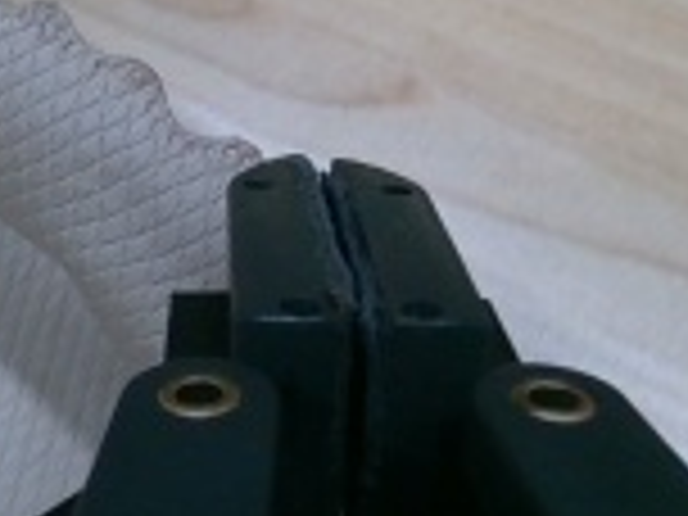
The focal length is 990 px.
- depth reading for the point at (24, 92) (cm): 11.3
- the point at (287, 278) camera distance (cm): 8.2
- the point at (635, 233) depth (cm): 15.3
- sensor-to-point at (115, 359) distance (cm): 13.3
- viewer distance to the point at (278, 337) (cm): 7.7
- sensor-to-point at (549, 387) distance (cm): 7.6
